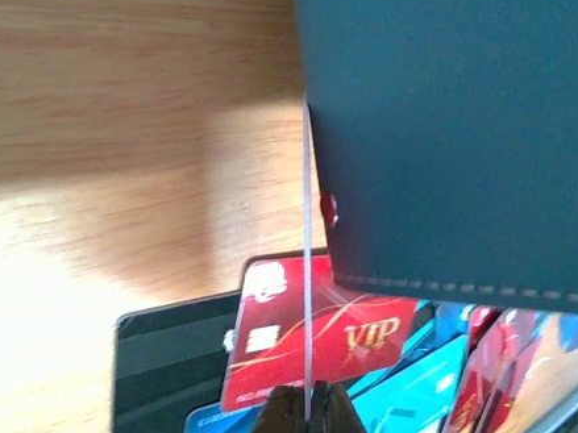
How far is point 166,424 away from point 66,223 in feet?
0.244

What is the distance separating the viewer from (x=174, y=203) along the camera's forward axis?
0.127m

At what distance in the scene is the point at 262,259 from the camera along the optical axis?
0.152m

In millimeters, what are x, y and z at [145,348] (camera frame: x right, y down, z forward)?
(-38, 35, 138)

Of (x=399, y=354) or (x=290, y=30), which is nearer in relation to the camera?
(x=290, y=30)

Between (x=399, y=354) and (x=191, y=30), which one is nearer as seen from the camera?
(x=191, y=30)

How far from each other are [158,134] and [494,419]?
0.323 m

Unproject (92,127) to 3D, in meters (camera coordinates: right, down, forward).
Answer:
(-0.040, -0.018, 0.108)

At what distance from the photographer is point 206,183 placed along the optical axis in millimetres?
130

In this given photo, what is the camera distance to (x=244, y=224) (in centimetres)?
14.3

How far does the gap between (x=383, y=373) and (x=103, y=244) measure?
0.138 metres

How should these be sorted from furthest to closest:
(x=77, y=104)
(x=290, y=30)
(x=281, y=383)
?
(x=281, y=383) → (x=290, y=30) → (x=77, y=104)

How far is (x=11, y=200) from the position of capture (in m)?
0.103

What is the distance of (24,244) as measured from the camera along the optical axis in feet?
0.355

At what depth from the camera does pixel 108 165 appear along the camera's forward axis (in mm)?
113

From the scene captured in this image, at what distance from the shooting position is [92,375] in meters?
0.132

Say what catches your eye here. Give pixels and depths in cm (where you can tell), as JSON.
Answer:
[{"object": "black card", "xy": [170, 345], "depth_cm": 14.3}, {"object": "red VIP card", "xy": [328, 332], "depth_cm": 18.1}, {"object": "card holder", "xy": [506, 101]}, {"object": "thin card", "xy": [307, 246]}]

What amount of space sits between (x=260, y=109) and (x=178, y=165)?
0.025 m
